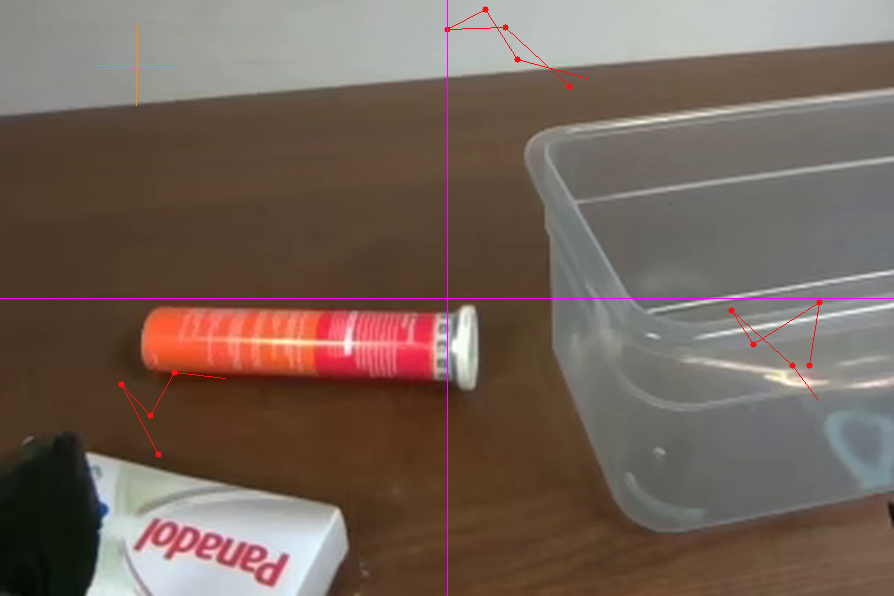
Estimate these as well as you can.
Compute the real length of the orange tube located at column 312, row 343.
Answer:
143 mm
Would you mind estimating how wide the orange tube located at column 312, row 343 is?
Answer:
27 mm
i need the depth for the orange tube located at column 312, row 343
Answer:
342 mm
